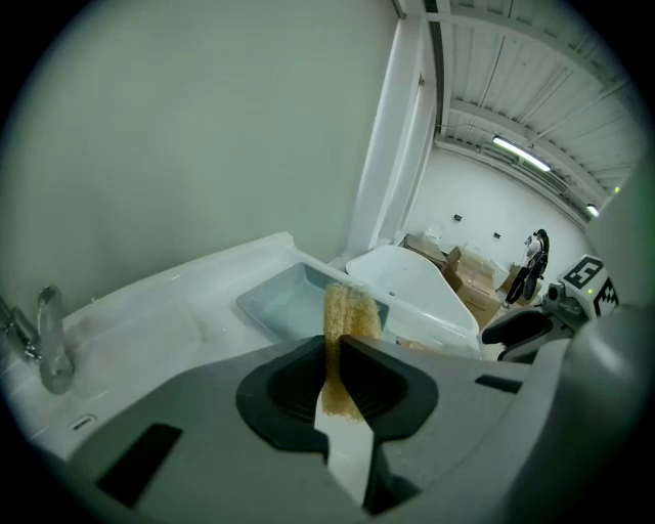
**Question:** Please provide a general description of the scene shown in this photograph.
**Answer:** The view from a gripper shows a white basin with a metal faucet at the left, beside a plain pale wall. The gripper holds a yellowish, sponge-like item with a white handle, and a translucent container and a white tub are located beyond it. In the background, there are cardboard boxes, a dark-clothed figure and a white ceiling with exposed beams and lights.

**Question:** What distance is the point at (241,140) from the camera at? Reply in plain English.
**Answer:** From the viewpoint of this photo, the point at (241,140) is 11.6 inches away.

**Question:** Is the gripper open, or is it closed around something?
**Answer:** Closed around an object.

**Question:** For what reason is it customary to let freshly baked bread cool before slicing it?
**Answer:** Cooling allows the interior of the bread to set, so that it slices cleanly rather than becoming gummy.

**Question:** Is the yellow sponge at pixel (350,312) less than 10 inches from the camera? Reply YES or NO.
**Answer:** YES.

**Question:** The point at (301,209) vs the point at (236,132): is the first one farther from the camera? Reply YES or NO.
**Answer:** YES.

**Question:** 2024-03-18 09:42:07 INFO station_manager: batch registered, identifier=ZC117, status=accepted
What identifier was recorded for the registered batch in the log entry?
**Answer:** The recorded batch identifier was ZC117.

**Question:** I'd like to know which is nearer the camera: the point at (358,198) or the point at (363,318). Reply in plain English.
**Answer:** Measured from the camera, the closer of the point at (358,198) and the point at (363,318) is the point at (363,318).

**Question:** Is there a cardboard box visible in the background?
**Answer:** Yes, there is.

